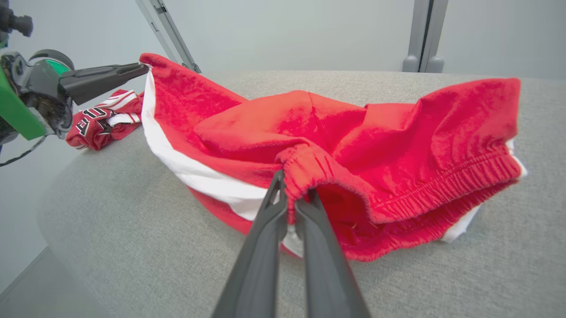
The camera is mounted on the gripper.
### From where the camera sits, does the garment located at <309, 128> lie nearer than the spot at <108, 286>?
Yes.

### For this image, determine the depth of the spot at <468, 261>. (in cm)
About 15.9 cm.

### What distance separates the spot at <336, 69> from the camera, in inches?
About 30.6 in.

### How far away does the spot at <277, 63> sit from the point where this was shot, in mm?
About 873 mm.

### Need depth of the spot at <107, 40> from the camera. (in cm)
About 73.9 cm.

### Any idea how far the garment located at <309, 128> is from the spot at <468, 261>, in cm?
About 15.8 cm.

